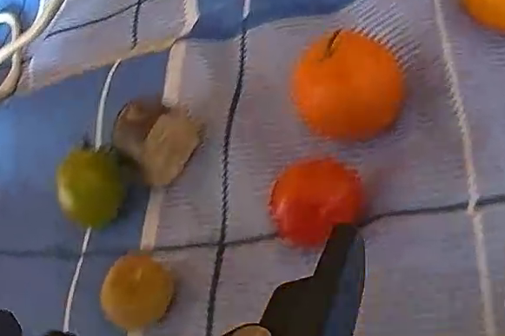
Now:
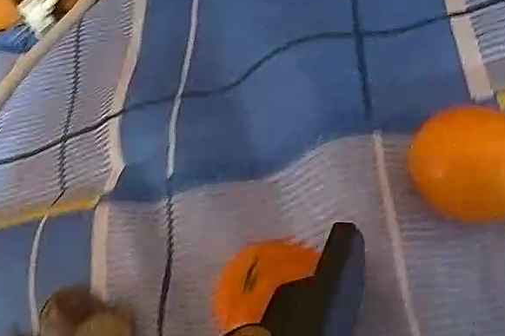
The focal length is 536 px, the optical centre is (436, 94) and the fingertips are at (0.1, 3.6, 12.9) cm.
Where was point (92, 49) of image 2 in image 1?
out of view
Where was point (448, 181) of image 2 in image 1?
out of view
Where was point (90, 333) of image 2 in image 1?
[162, 135]
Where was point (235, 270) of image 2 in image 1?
[313, 53]
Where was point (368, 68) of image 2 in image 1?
out of view
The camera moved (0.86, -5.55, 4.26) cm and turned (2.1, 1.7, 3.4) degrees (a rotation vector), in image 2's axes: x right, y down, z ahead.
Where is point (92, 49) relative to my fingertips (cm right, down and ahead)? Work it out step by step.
Match in image 1: out of view, so can't triangulate
Estimated depth ~ 25.6 cm
Right of the camera ~ -19.4 cm
Down from the camera ~ -2.6 cm
From the fingertips = (right, down, depth) - fingertips = (-19.4, -2.6, 25.6) - (0.1, 3.6, 12.9) = (-19.5, -6.2, 12.7) cm
Would closing now pinch that exact spot? no
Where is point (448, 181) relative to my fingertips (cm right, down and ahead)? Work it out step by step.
Match in image 1: out of view, so can't triangulate
Estimated depth ~ 14.8 cm
Right of the camera = (x - centre x) * depth / focal length = (448 - 436) * 14.8 / 536 = 0.3 cm
Down from the camera = (y - centre y) * depth / focal length = (181 - 94) * 14.8 / 536 = 2.4 cm
From the fingertips = (right, down, depth) - fingertips = (0.3, 2.4, 14.8) - (0.1, 3.6, 12.9) = (0.2, -1.2, 1.9) cm
Would closing now pinch that exact spot? no
